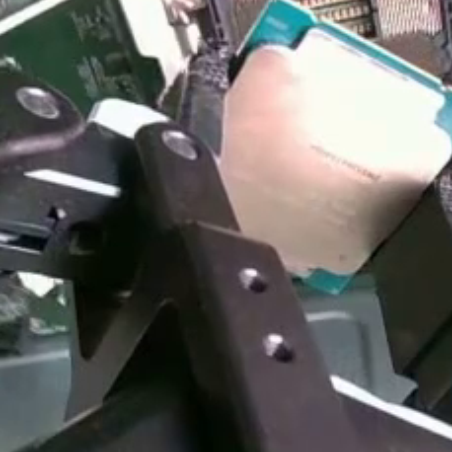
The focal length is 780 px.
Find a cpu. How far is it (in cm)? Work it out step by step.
Pixel: (310, 127)
Endpoints: (226, 96), (413, 202)
Apparent span = sqrt((413 - 226)**2 + (202 - 96)**2) = 215 px
Real span ~ 4.2 cm
Distance from the camera = focal length * real span / apparent span = 780 * 4.2 / 215 = 15.2 cm
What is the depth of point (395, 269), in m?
0.151
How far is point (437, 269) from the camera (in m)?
0.138
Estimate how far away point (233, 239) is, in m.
0.091
